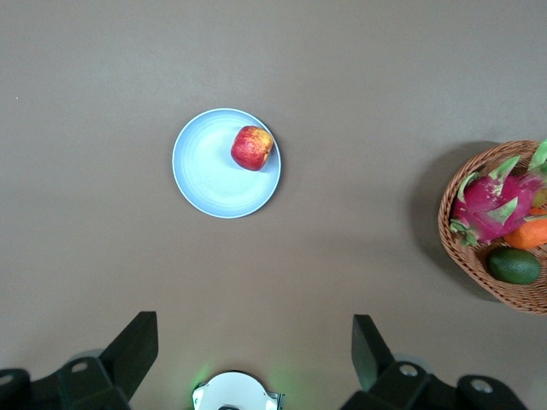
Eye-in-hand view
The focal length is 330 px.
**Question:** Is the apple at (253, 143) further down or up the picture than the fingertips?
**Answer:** up

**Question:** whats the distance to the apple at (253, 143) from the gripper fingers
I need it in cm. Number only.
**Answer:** 41.2

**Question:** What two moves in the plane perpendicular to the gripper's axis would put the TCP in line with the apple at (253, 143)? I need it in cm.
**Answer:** left 2.7, up 13.5

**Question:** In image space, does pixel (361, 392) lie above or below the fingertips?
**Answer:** below

